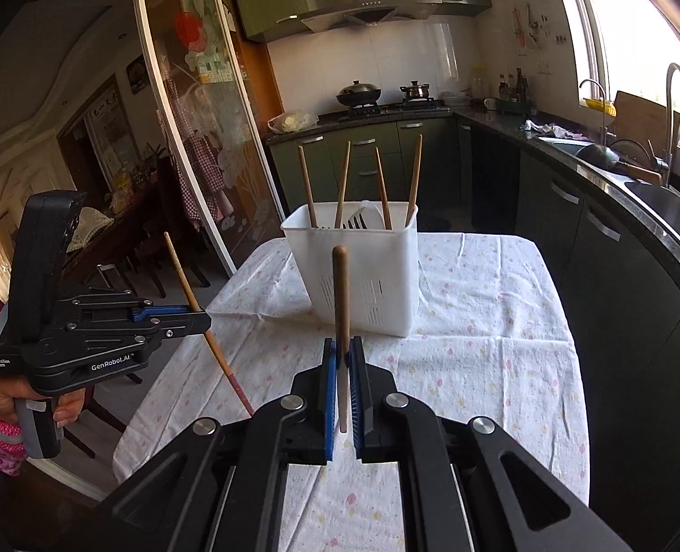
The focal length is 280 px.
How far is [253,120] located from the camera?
1567 millimetres

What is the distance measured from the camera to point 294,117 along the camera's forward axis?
169.2cm

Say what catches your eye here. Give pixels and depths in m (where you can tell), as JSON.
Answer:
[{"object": "glass sliding door", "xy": [190, 131]}, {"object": "darker chopstick", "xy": [342, 294]}, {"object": "basket", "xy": [367, 280], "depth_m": 0.300}]

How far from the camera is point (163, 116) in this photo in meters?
0.82

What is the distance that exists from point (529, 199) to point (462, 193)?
102.1 centimetres

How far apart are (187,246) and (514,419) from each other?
78.82 inches

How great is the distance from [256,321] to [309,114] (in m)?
1.81

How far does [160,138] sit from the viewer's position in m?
2.21

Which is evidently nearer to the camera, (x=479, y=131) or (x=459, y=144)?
(x=479, y=131)

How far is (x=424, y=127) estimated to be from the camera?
1555 mm

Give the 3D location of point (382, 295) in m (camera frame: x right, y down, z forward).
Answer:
(0.047, 0.022, 0.307)

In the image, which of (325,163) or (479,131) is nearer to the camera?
(479,131)

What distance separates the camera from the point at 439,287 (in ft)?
1.31

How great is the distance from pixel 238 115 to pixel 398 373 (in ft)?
5.59

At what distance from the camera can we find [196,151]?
1.06m

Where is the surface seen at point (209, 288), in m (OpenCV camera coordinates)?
(-0.938, 0.085, 1.857)

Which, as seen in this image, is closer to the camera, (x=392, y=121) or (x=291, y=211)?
(x=392, y=121)

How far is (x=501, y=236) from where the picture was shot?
46.9 cm
